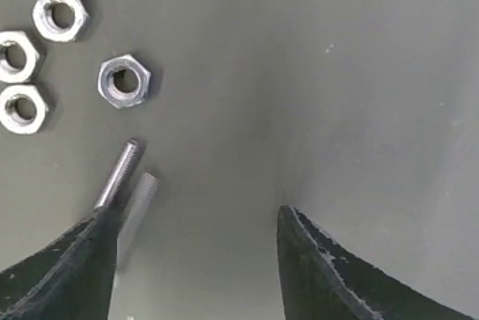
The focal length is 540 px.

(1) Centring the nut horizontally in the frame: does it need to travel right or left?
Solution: Right
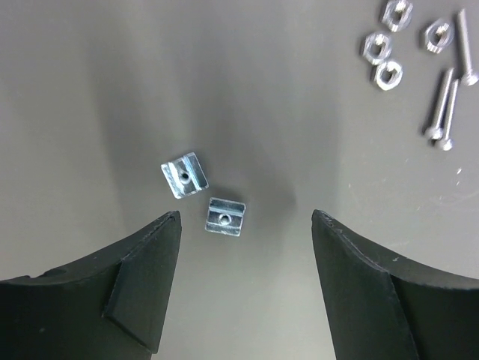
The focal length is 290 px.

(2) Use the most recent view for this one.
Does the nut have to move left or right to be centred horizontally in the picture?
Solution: Left
